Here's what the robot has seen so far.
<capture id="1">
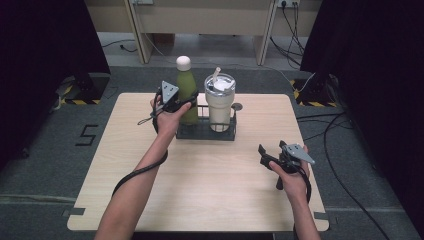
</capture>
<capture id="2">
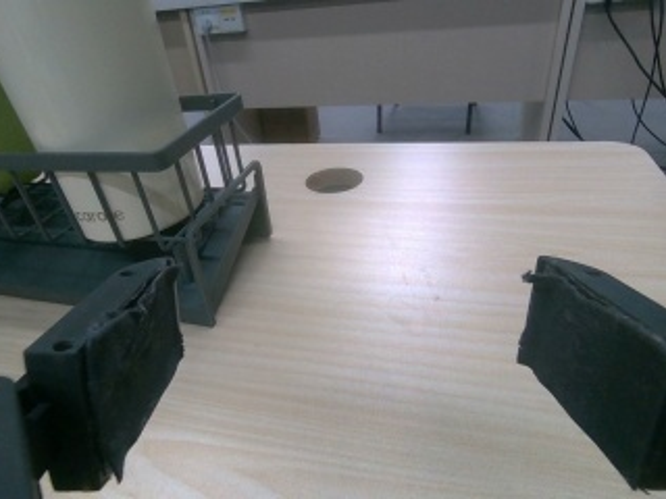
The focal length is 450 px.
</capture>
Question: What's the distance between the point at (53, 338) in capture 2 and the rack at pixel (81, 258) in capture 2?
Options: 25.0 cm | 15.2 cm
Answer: 25.0 cm

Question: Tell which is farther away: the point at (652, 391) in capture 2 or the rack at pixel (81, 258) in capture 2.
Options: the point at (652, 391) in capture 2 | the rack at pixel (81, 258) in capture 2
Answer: the rack at pixel (81, 258) in capture 2

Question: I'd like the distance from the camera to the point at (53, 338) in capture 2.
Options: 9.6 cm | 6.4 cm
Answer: 6.4 cm

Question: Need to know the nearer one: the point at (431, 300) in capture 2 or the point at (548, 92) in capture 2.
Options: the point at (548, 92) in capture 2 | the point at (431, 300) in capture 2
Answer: the point at (431, 300) in capture 2

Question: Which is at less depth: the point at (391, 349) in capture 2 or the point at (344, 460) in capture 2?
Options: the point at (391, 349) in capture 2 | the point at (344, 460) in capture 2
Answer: the point at (344, 460) in capture 2

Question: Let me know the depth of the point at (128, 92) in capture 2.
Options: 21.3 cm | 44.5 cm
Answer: 21.3 cm

